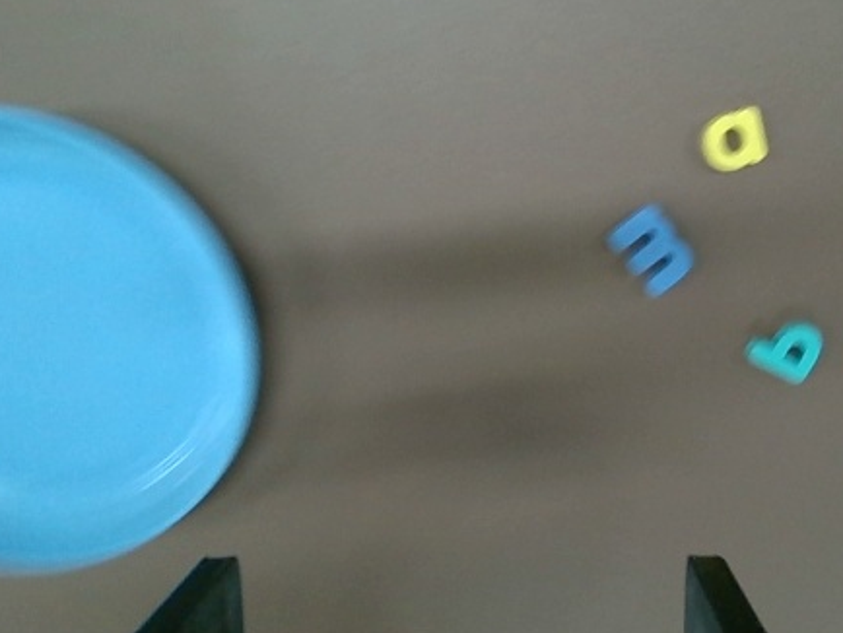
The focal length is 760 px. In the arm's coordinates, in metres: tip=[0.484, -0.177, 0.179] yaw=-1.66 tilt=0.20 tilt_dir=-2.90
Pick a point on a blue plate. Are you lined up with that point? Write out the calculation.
Blue plate: at (72, 329)
Spot straight below the gripper: (461, 311)
Error right in the image ≈ -0.169 m
Error up in the image ≈ 0.002 m
Image right, in the arm's axes = (cos(yaw), sin(yaw)) = (cos(-1.66), sin(-1.66)) = (-0.089, -0.996)
Image up, in the arm's axes = (-sin(yaw), cos(yaw)) = (0.996, -0.089)
Move = error right × image right + error up × image up = -0.169 × (-0.089, -0.996) + 0.002 × (0.996, -0.089) = (0.017, 0.168) m
Goal = tip + move = (0.484, -0.177) + (0.017, 0.168) = (0.501, -0.009) m
Length of the move = √(0.017² + 0.168²) = 0.169 m
Lined up (within 0.02 m)? 0.169 ≥ 0.02, so no
